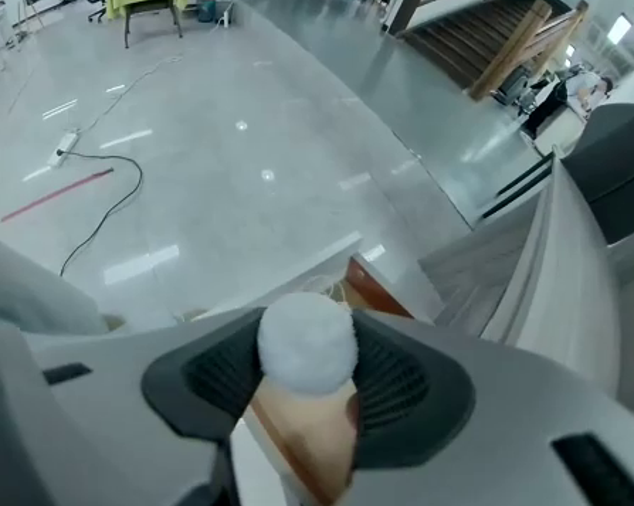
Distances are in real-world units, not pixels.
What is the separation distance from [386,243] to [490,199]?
635mm

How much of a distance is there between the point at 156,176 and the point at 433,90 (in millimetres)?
2053

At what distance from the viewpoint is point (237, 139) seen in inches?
37.18

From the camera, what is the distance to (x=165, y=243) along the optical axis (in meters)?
0.724

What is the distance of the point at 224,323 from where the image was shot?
0.088 m

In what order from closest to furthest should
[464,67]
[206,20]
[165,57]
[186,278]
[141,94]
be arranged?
1. [186,278]
2. [141,94]
3. [165,57]
4. [206,20]
5. [464,67]

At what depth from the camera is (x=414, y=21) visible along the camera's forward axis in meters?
1.579

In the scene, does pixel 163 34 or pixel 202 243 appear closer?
pixel 202 243

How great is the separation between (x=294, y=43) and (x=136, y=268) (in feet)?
5.331

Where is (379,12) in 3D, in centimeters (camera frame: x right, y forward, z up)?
(114.0, 213.0, 404.0)

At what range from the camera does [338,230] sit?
0.947 meters

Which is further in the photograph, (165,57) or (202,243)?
(165,57)

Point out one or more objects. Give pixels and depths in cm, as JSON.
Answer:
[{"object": "fluffy white ball", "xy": [307, 333], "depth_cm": 9.2}]

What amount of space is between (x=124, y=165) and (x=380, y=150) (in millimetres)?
1276

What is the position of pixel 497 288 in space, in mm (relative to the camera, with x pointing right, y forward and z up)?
(677, 686, -165)

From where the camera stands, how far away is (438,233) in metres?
0.928

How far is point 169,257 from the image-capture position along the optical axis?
28.22 inches

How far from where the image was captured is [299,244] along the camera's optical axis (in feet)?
2.879
